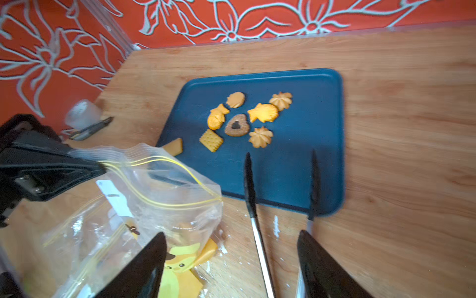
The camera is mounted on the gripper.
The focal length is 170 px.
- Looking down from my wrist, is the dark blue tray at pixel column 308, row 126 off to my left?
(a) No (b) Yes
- a
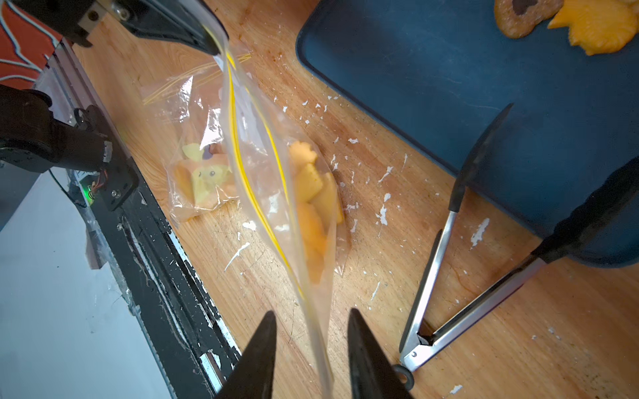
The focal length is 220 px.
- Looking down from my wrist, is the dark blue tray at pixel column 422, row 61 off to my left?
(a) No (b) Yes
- a
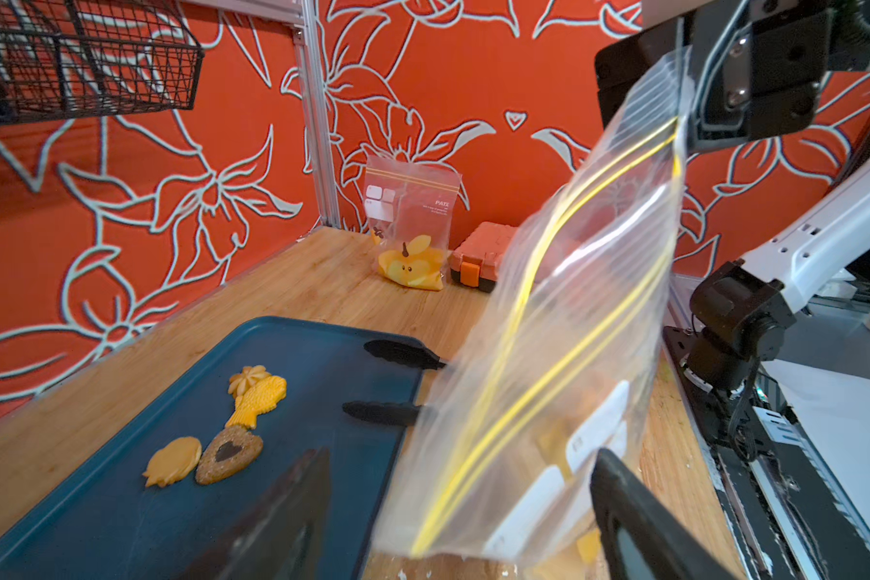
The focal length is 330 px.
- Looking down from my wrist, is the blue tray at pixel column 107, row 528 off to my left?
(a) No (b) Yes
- b
